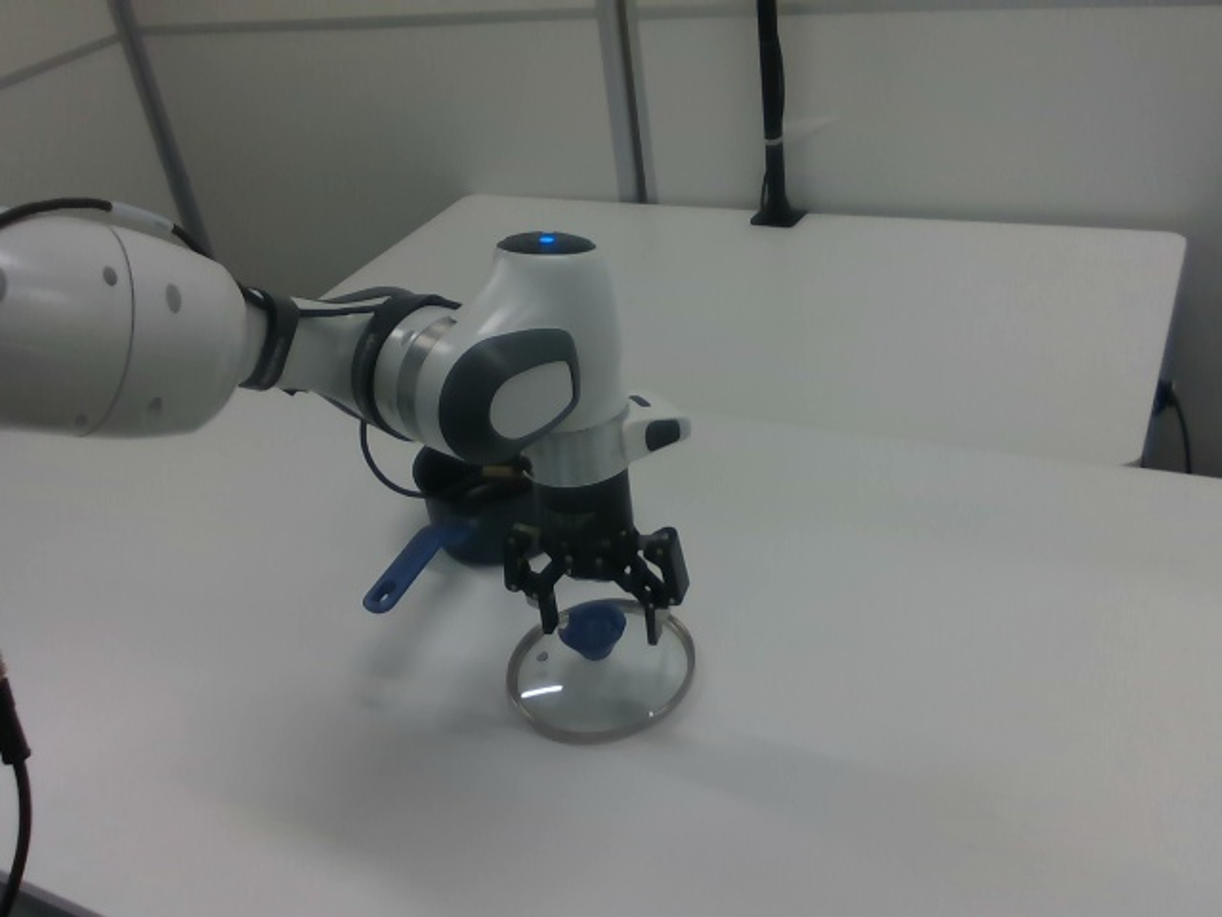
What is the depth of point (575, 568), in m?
0.93
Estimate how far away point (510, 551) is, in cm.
94.1
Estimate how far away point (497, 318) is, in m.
0.76
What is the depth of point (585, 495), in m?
0.86
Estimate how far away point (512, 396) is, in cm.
75.1
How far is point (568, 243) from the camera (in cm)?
78.7
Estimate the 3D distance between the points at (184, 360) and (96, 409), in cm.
4.8
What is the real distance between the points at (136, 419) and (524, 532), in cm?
40.0
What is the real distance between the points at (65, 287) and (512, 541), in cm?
45.7
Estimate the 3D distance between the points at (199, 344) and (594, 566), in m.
0.41
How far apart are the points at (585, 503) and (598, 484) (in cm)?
1.9
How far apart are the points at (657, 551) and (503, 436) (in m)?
0.19
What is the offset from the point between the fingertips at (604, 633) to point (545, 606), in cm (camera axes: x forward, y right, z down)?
-1.0, -4.9, -2.4
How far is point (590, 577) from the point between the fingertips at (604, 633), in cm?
6.6
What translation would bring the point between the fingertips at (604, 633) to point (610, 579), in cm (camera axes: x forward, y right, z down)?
-4.6, 0.5, -5.0
